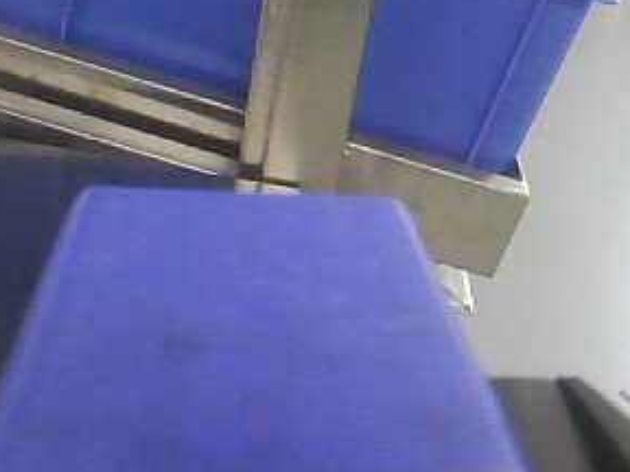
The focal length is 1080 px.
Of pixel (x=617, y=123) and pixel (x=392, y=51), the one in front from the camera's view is pixel (x=392, y=51).
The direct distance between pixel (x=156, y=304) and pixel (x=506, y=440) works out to 1.2 inches.
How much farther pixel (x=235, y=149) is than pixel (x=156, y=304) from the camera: 23.9 inches.
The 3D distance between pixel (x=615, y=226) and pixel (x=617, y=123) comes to 21.2 inches.
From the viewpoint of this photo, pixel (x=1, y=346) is 19.1 inches away.
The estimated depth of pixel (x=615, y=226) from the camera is 89.4 inches.
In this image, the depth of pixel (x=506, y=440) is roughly 3.1 inches.
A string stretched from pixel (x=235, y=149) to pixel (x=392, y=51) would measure 4.7 inches.
